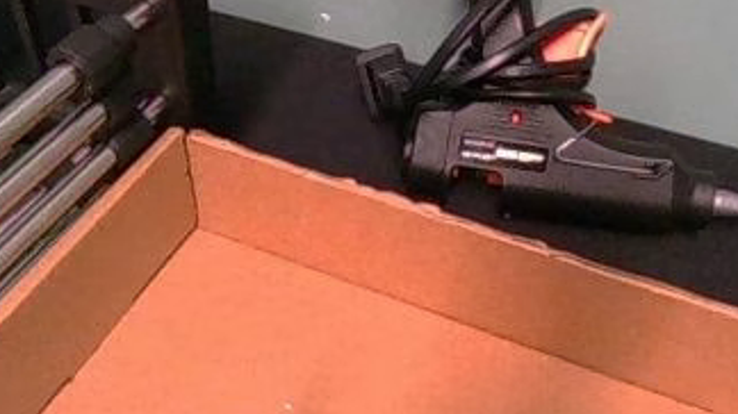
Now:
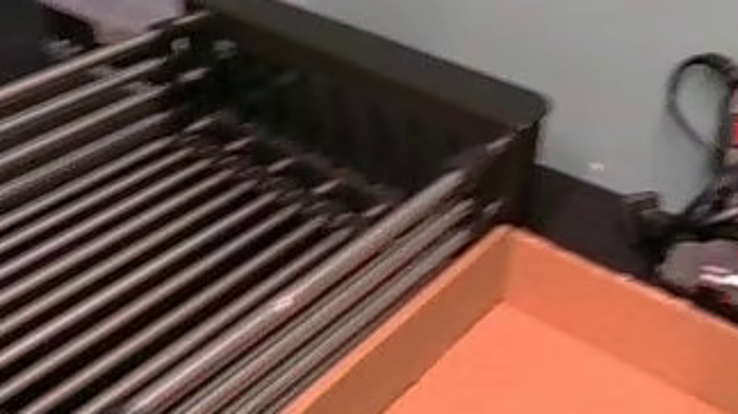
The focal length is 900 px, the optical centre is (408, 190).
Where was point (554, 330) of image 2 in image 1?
[275, 258]
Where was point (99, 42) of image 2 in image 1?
out of view
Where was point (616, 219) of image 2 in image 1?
[353, 84]
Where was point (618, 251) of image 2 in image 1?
[357, 129]
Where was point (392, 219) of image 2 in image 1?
out of view
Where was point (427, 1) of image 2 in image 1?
out of view
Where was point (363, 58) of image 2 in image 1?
out of view
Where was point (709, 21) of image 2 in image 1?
out of view
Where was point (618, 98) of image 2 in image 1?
out of view
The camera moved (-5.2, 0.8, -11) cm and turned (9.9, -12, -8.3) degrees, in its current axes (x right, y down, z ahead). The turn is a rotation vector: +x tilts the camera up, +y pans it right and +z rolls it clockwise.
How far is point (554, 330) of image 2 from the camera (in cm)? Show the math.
Same point in image 1: (275, 258)
Lens distortion: small
With the camera's turn undone = (275, 258) rotated by (-9.9, 12, 8.3) degrees = (443, 410)
Disparity in x = 443 - 554 = -111 px
Pixels from centre = 443 - 408 = 35 px
Depth = (focal length * move right - pixels from centre * move ahead) / disparity = (900 * (-5.2) - 35 * (-11)) / (-111) = (-4680 - (-385)) / (-111) = -4295 / (-111) = 38.7 cm
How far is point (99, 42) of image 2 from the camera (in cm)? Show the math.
Same point in image 1: out of view, so can't triangulate
Estimated depth ~ 55.5 cm
